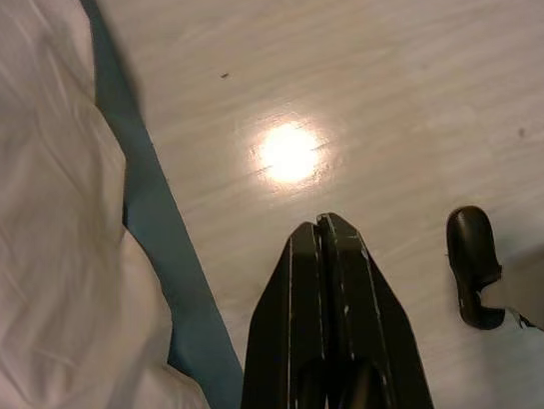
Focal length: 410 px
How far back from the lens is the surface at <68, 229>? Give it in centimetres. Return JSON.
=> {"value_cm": 33.1}
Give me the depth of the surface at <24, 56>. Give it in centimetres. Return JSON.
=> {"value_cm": 34.5}
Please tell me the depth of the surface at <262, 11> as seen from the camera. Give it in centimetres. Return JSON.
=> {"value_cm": 66.8}
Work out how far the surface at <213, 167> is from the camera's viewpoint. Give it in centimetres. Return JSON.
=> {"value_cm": 67.0}
